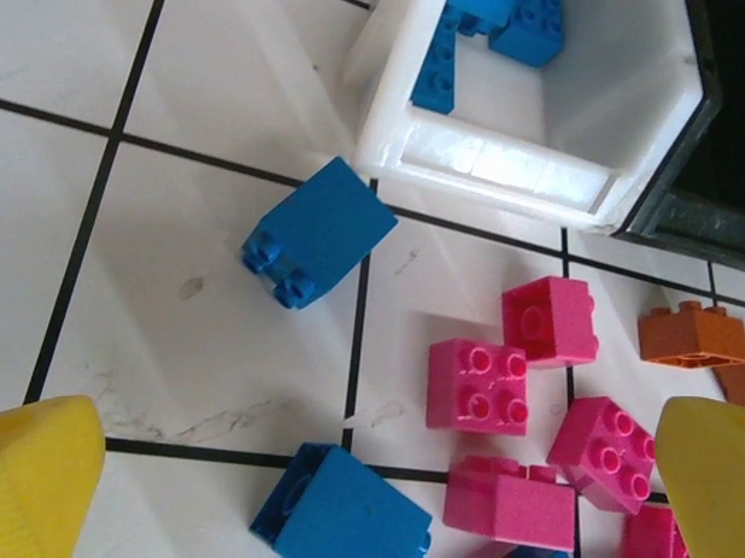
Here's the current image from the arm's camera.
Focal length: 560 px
Relative to the TCP, is the pink brick at (477,379) off to the right?
Yes
Relative to the TCP, is the blue brick at (531,39) off to the right?
Yes
Relative to the TCP, is the blue lego at (307,244) off to the right?
No
Tell me whether the blue brick at (531,39) is above or below the gripper axis in the wrist view, and how far. I need it in inches.
1.2 inches up
